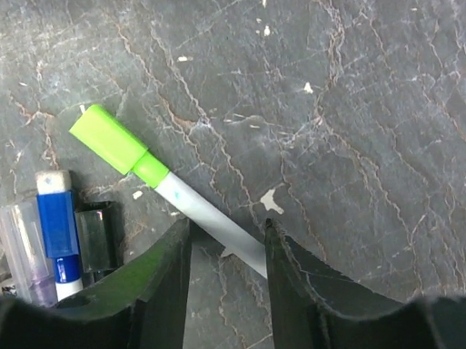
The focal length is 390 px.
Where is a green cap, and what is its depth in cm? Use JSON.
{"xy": [99, 130], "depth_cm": 13.5}
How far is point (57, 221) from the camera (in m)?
0.134
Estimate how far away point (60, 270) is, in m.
0.139
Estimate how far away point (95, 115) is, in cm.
13.5
